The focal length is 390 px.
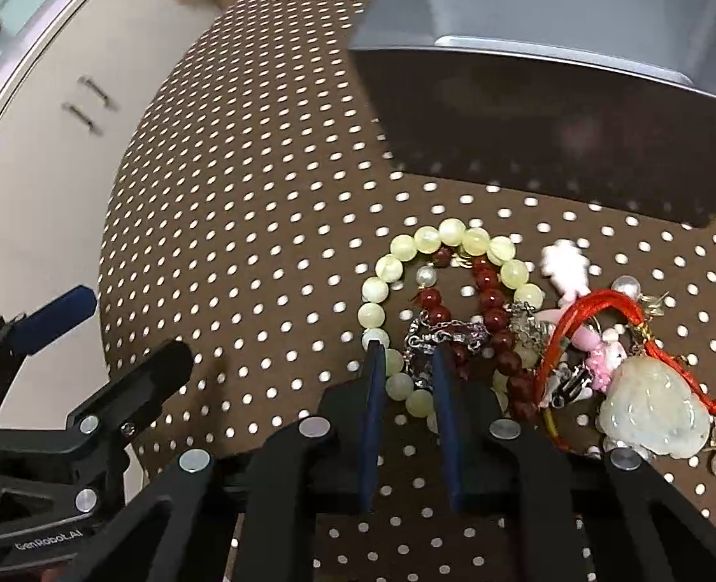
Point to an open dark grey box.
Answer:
(569, 51)

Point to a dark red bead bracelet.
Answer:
(492, 306)

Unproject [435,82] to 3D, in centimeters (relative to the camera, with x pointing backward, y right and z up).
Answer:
(-10.3, 2.2, 6.1)

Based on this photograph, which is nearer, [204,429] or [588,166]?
[588,166]

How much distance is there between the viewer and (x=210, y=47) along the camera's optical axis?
25.8 centimetres

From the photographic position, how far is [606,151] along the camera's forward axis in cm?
10.1

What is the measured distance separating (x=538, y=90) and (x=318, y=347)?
0.385 ft

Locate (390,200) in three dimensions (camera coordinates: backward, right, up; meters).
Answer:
(-0.159, 0.013, 0.037)

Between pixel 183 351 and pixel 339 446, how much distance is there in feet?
0.266

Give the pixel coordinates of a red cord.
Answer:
(594,306)

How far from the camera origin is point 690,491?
0.087 m

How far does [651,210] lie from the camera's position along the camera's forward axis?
4.60 inches

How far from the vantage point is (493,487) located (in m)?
0.064

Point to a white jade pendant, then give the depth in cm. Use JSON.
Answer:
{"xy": [655, 408], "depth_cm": 9.3}

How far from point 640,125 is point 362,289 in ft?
0.371

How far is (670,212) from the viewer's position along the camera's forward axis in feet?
0.368

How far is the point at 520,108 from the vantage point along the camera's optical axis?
0.326 ft

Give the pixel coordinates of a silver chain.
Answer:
[448,335]

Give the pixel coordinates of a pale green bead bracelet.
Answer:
(390, 269)

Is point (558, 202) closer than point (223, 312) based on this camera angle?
Yes

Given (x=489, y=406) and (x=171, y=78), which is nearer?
(x=489, y=406)

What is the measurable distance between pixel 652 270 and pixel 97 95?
955 millimetres

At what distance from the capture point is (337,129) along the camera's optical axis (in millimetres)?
181
